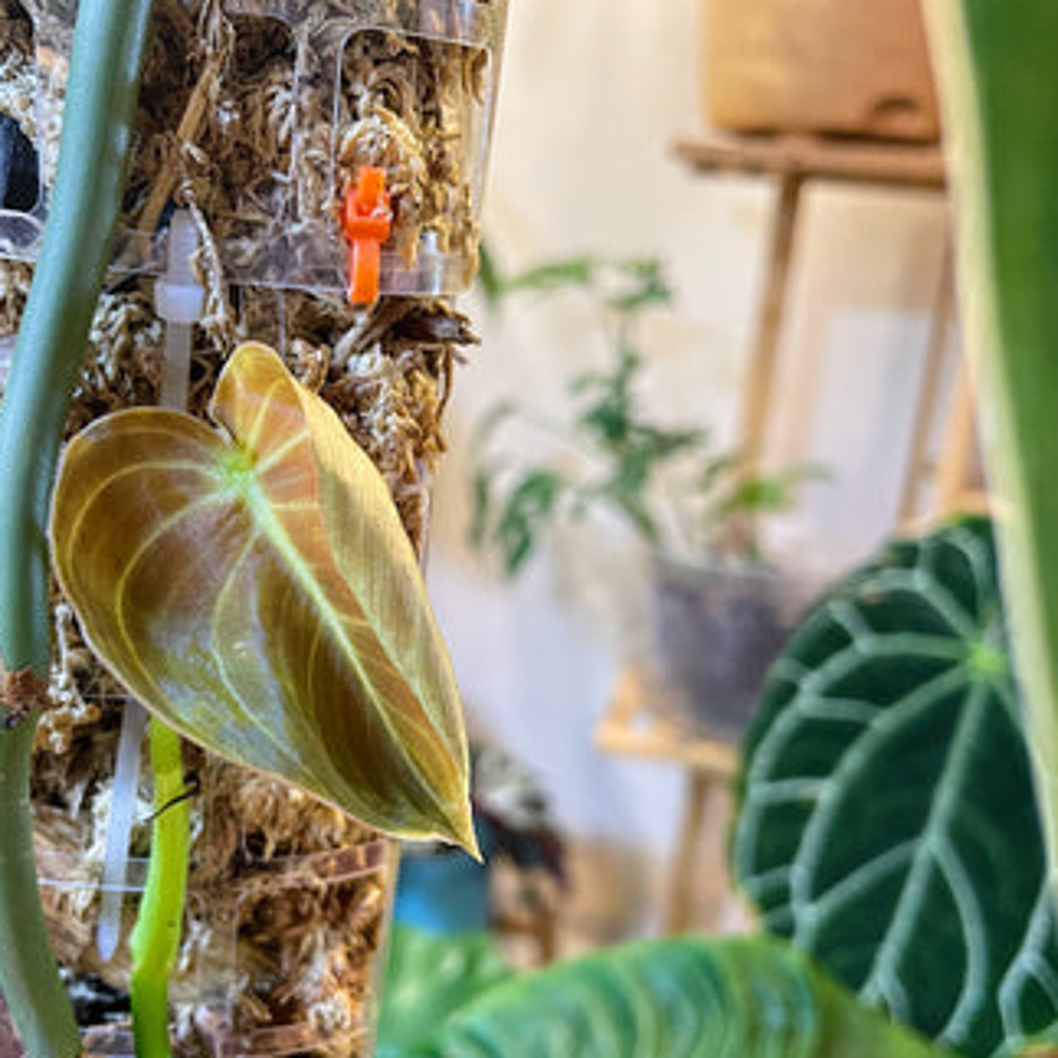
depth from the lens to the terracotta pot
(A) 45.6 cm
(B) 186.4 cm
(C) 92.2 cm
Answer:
C
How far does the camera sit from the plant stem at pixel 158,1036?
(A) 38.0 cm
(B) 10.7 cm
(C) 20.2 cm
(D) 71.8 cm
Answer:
A
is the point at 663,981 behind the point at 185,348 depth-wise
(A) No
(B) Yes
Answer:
B
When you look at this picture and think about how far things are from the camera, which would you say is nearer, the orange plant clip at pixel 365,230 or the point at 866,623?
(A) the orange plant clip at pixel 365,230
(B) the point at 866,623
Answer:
A
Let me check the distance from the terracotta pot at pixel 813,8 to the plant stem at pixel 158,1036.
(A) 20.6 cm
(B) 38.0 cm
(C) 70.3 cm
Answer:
C
